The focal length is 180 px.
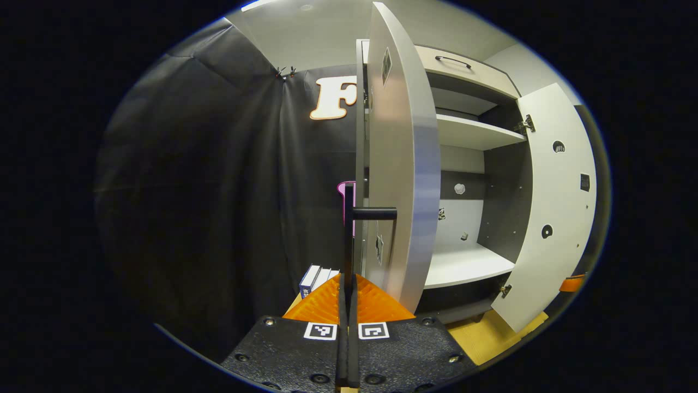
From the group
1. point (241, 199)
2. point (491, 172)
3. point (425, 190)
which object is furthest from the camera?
point (241, 199)

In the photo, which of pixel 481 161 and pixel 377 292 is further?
pixel 481 161

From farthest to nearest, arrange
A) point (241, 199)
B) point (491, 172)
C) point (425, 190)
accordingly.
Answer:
point (241, 199) → point (491, 172) → point (425, 190)

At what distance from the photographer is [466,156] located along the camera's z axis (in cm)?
19.4

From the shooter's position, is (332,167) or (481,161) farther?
(332,167)

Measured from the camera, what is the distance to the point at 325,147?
0.30 meters

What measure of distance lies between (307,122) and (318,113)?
0.03 meters

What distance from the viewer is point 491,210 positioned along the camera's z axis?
0.595 feet

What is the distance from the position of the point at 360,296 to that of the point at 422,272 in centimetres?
4.0

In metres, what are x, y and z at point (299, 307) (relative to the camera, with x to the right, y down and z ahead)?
(-0.026, 0.066, 0.073)

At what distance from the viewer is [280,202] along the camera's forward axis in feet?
1.03

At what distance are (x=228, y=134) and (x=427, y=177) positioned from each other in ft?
0.97

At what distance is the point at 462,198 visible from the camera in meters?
0.20

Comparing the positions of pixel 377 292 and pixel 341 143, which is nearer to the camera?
pixel 377 292

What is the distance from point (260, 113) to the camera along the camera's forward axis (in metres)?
0.26

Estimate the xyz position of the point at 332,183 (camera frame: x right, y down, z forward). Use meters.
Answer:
(-0.029, -0.032, 0.308)

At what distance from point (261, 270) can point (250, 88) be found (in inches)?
15.94

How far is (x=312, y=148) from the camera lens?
0.993ft

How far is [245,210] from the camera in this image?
0.27m

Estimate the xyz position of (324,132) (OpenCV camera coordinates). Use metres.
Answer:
(-0.046, -0.140, 0.299)

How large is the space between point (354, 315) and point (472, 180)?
0.23 meters

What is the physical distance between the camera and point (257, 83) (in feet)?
0.75
